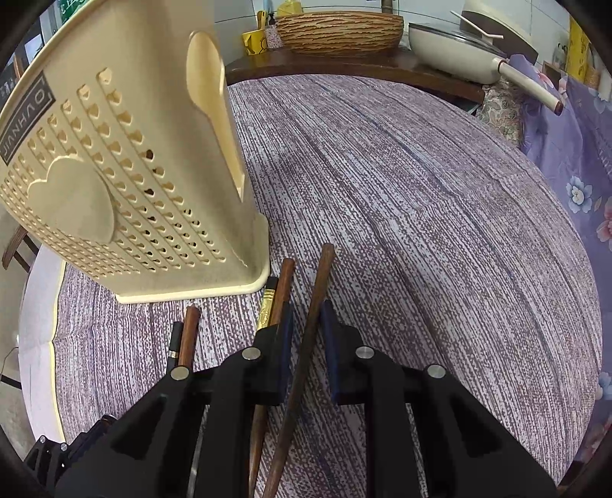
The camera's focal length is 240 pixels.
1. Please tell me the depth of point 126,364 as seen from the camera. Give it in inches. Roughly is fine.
approximately 4 in
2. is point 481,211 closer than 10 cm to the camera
no
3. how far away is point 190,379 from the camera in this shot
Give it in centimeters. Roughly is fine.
approximately 6 cm
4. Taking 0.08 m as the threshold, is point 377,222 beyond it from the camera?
yes
